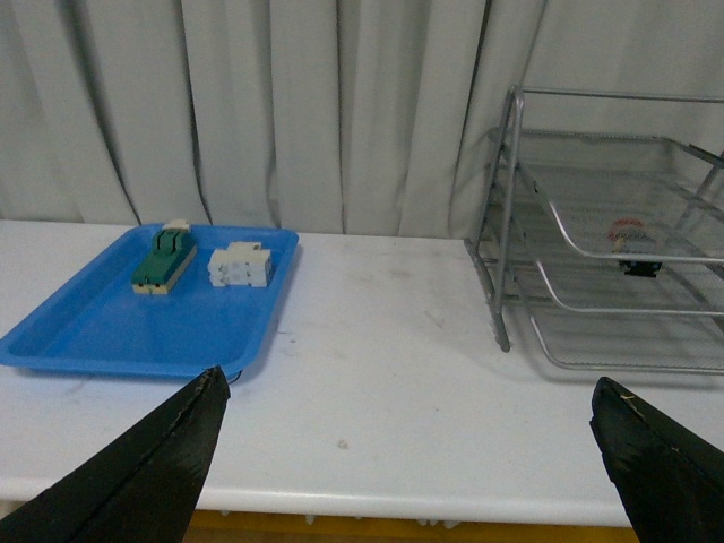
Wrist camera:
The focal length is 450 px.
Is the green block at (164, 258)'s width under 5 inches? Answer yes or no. Yes.
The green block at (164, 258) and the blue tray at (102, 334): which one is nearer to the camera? blue tray
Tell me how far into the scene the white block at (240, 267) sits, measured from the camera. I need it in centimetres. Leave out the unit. 58.9
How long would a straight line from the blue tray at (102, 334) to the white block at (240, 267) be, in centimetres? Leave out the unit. 17.6
